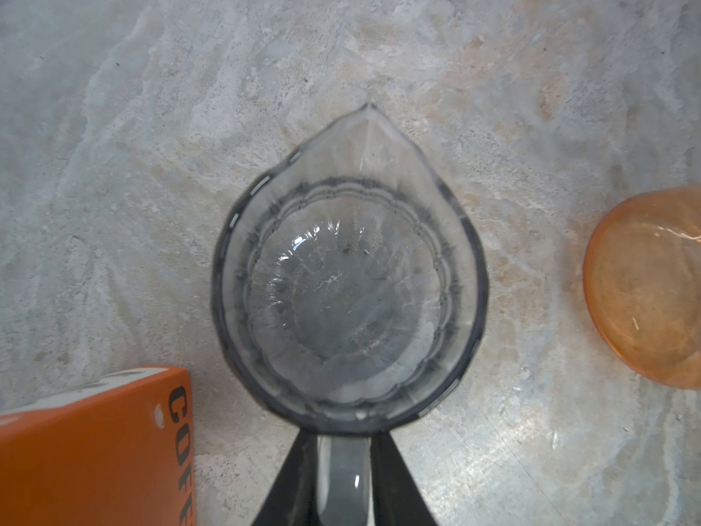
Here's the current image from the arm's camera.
Straight-line distance, pixel (x=513, y=434) to the orange coffee box seen at (x=69, y=446): 0.20 m.
The segment joining pixel (x=440, y=505) and pixel (x=135, y=192) has a length of 0.25 m.
Looking through the camera, pixel (x=135, y=192) is about 0.18 m away.
